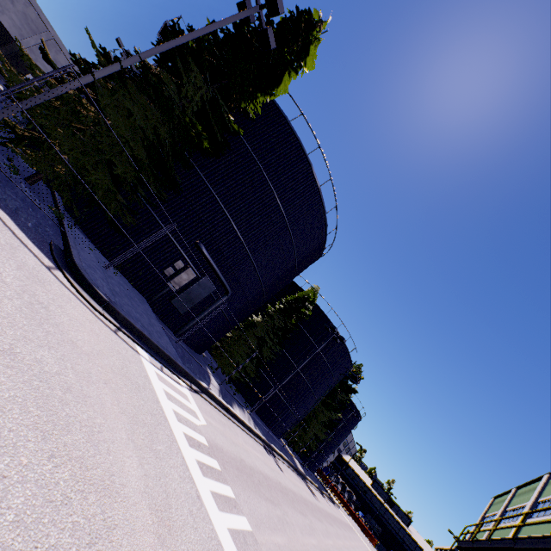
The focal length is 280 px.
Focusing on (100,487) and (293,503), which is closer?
(100,487)

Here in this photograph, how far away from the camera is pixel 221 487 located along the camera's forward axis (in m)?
6.05

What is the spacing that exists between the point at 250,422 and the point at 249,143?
18.5 meters

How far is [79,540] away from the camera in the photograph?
92.7 inches

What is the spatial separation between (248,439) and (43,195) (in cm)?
1374

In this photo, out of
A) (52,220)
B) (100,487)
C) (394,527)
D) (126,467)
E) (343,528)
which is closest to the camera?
(100,487)

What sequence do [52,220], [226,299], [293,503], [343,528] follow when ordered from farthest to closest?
[343,528]
[226,299]
[293,503]
[52,220]

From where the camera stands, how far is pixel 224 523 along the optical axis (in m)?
4.95

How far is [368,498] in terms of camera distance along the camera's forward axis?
68.9 metres

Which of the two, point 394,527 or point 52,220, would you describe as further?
point 394,527

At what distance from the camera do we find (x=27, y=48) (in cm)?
4269

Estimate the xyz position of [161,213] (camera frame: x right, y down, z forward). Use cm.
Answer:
(-560, -307, 1353)

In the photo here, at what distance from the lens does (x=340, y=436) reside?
4653 cm

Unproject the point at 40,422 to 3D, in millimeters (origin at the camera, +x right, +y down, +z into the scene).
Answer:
(-2449, 1527, 2865)

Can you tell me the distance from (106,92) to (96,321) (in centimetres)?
755

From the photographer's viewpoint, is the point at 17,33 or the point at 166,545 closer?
the point at 166,545

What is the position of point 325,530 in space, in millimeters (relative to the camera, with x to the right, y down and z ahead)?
(2769, 14036, 15148)

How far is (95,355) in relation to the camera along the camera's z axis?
201 inches

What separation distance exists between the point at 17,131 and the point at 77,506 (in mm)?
11416

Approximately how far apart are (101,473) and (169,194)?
12689 mm

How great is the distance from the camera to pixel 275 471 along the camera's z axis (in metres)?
14.0

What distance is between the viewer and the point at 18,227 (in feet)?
20.2

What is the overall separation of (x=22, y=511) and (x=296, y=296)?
22274mm
